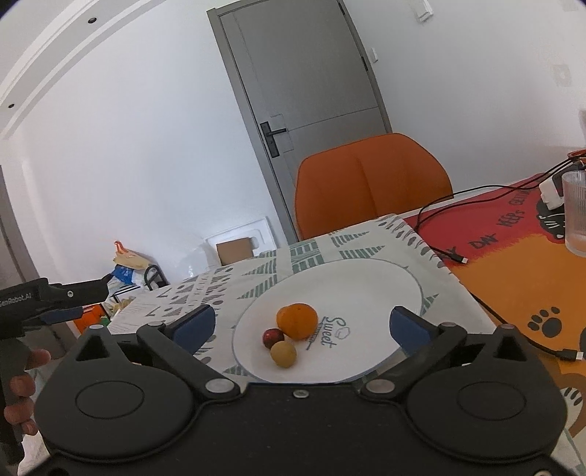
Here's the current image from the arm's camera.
[request] Estimate the distance from the camera to the spot at (232,84).
[reply] About 1407 millimeters
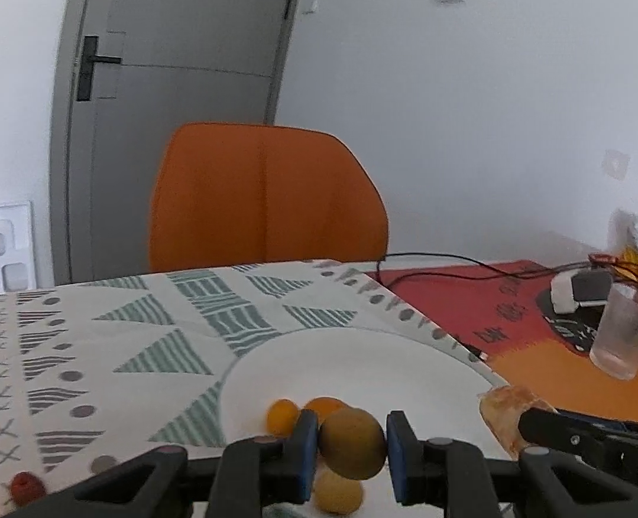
[request] Estimate the distance from the camera to the spot at (511,253).
[reply] About 870 millimeters
